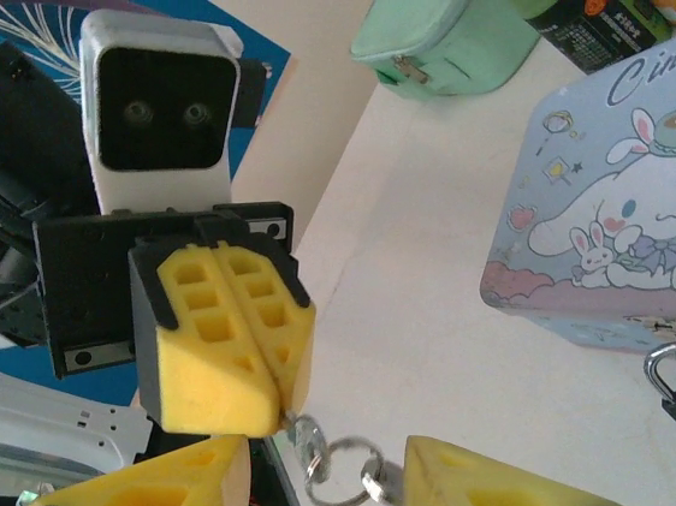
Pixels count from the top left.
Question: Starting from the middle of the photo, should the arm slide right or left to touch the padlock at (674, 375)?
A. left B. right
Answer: B

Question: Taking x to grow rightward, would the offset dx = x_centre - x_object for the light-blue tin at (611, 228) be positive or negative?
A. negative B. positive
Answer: A

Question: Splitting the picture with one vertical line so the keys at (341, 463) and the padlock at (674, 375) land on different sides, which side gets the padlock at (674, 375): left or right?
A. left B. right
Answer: B

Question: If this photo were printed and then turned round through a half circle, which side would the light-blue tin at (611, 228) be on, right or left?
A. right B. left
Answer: B

